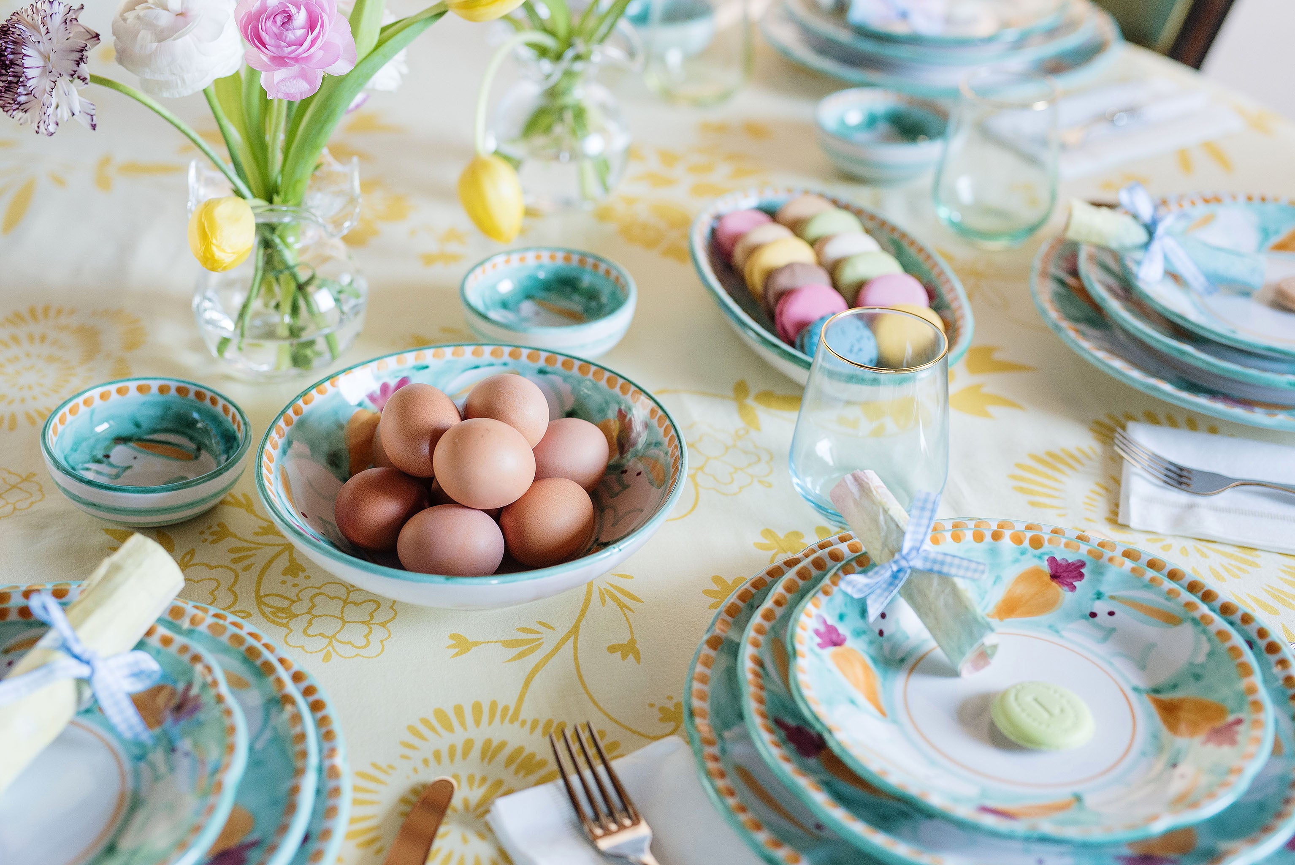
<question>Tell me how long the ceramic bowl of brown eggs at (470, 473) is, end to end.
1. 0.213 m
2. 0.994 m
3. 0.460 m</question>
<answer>1. 0.213 m</answer>
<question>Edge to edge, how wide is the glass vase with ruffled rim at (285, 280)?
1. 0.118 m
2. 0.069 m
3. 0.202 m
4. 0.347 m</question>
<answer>1. 0.118 m</answer>
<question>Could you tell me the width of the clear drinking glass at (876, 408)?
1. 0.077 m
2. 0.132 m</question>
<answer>1. 0.077 m</answer>
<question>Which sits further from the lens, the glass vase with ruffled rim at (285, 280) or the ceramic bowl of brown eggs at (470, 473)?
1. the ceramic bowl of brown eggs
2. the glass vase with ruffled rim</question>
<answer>2. the glass vase with ruffled rim</answer>
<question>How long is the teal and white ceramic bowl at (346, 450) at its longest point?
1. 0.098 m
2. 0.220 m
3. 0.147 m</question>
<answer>2. 0.220 m</answer>
